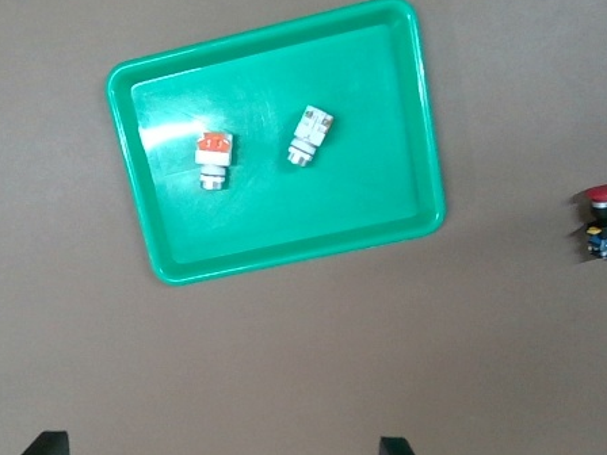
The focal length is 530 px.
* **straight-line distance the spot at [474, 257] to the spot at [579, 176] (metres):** 0.143
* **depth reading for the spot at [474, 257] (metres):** 0.632
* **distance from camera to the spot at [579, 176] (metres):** 0.622
